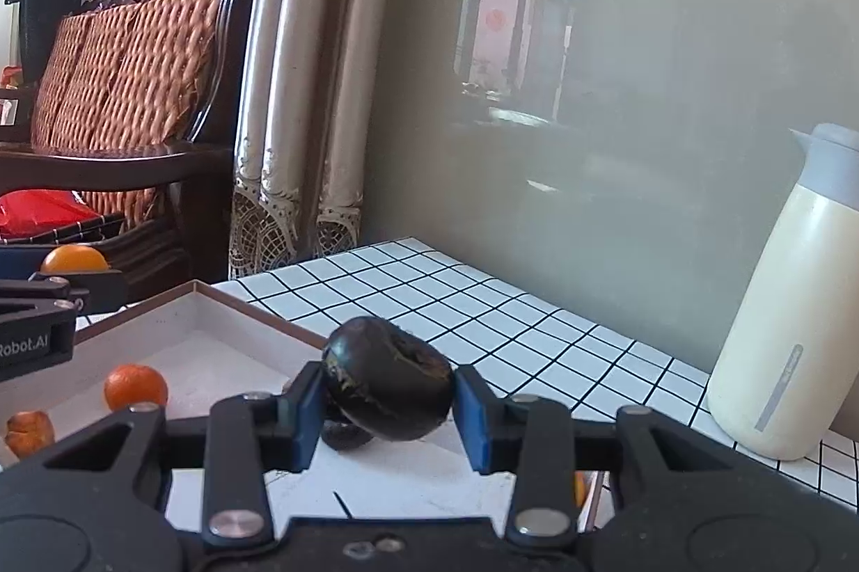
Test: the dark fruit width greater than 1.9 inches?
No.
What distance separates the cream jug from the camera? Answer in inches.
11.8 inches.
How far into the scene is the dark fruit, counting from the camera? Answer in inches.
4.9 inches.
